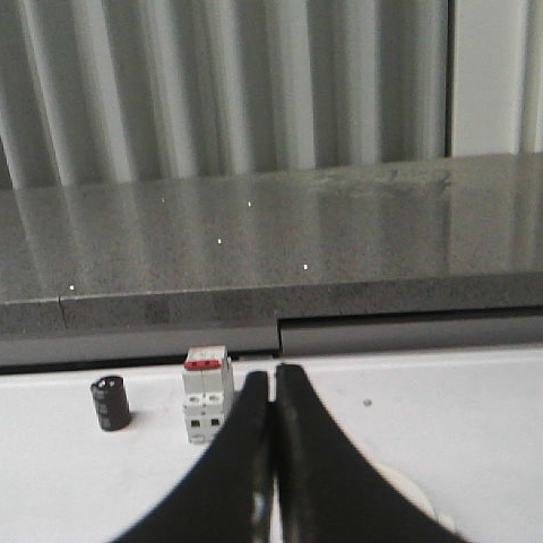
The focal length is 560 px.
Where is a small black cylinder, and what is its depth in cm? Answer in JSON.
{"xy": [109, 390], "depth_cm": 51.9}
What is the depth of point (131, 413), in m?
0.56
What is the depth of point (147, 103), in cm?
114.3
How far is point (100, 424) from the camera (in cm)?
53.6
